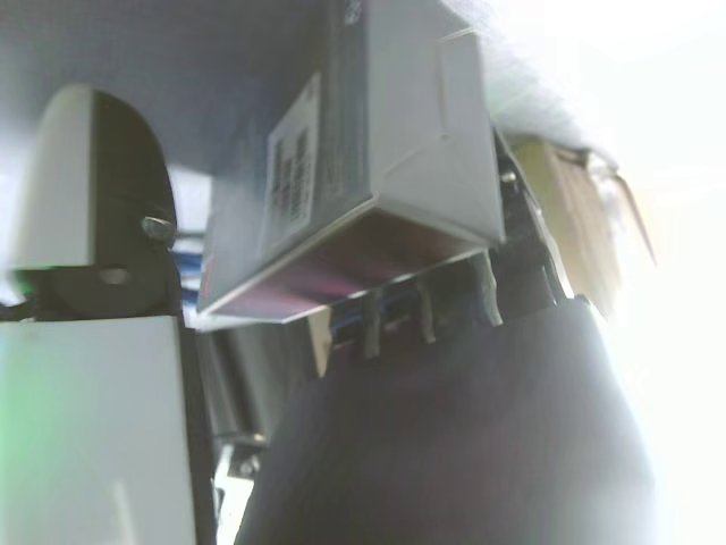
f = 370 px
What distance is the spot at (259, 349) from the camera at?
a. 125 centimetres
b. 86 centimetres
b
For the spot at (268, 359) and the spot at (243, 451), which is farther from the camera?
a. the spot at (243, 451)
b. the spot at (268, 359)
b
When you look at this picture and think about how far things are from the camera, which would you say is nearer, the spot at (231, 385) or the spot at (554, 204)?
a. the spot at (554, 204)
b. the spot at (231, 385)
a
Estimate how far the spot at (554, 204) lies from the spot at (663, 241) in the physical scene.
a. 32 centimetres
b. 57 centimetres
a
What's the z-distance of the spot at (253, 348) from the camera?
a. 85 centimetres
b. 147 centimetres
a
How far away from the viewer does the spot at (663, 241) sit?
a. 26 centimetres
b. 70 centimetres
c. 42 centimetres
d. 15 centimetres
c
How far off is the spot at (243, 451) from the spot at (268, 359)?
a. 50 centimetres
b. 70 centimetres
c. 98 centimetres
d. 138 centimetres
a
